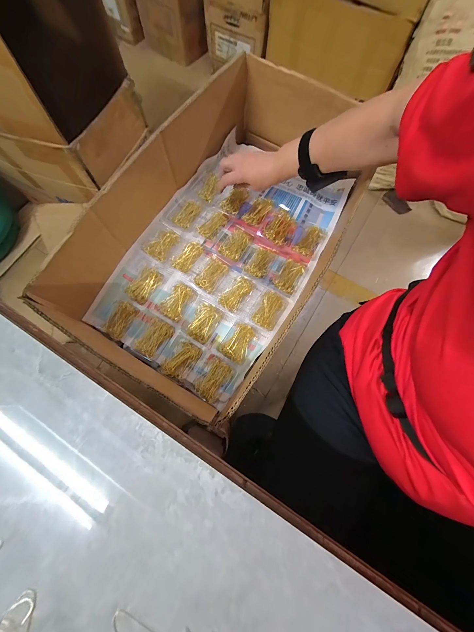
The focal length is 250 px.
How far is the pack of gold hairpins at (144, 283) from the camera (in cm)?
50.9
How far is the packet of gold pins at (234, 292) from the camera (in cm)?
49.7
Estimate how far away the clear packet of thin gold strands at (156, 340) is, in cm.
47.8
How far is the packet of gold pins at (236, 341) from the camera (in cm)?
47.7
